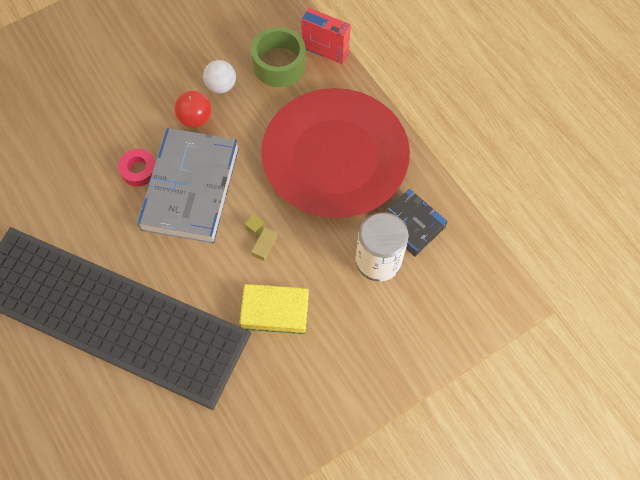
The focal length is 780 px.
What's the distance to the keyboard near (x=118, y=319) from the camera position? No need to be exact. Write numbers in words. One hundred twenty-one centimetres.
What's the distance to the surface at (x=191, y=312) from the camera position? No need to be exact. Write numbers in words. One hundred twenty-one centimetres.
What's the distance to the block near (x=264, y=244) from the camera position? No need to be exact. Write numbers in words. One hundred twenty-six centimetres.
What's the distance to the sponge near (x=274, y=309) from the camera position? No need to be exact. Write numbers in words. One hundred twenty centimetres.
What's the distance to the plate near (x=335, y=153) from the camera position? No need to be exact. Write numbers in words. One hundred thirty-four centimetres.
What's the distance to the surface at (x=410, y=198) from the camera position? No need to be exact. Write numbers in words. One hundred twenty-eight centimetres.
